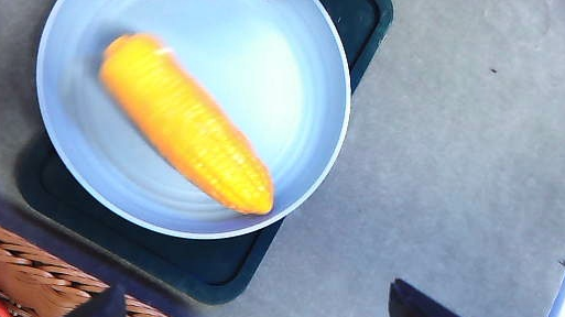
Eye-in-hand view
Would someone who claims the corn lies left of the image centre be mistaken?
=> no
Were the corn exchanged with an item placed at the very middle of the picture, in which direction, left or right, would the corn be carried?
=> right
